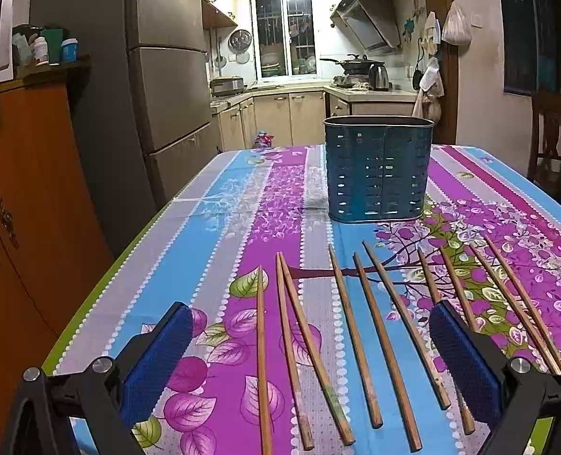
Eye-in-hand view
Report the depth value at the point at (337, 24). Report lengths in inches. Around 110.8 in.
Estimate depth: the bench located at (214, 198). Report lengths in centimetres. Around 52.7 cm.
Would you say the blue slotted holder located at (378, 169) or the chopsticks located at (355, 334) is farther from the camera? The blue slotted holder.
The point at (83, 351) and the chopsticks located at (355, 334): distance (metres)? Around 0.274 m.
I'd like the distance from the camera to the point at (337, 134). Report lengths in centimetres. Around 35.6 cm.
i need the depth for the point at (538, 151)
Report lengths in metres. Around 1.338 m.
